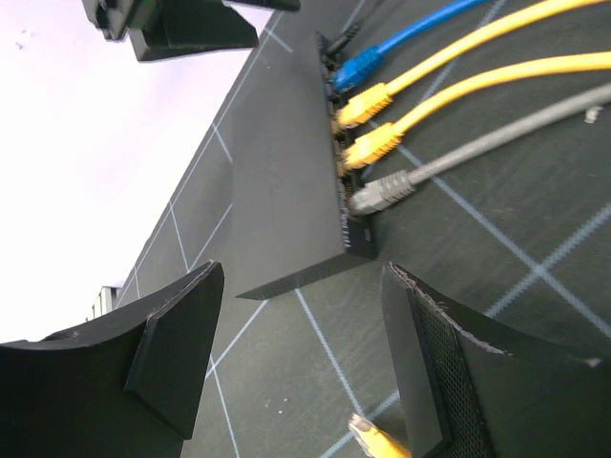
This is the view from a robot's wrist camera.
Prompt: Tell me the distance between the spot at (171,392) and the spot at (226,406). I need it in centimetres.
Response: Just about 19.9 cm.

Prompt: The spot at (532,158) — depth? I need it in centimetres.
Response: Looks like 15.3 cm.

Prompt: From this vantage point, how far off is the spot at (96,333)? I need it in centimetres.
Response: It's about 7.4 cm away.

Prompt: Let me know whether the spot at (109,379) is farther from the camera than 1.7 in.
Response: yes

